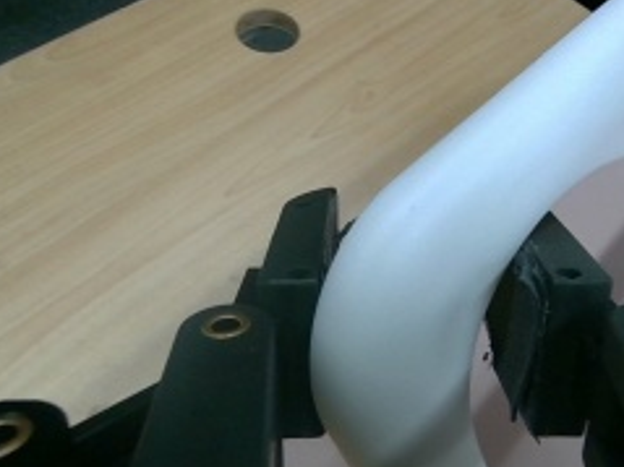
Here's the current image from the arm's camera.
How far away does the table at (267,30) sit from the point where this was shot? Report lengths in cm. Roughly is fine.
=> 46 cm
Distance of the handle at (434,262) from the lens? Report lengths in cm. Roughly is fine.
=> 8 cm
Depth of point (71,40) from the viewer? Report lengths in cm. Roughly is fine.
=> 44 cm
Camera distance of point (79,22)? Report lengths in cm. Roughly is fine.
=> 140 cm
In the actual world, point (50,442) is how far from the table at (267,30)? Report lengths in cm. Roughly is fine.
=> 44 cm
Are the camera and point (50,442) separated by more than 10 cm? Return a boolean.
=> false
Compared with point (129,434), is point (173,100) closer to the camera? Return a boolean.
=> false
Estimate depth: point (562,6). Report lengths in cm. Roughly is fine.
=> 50 cm
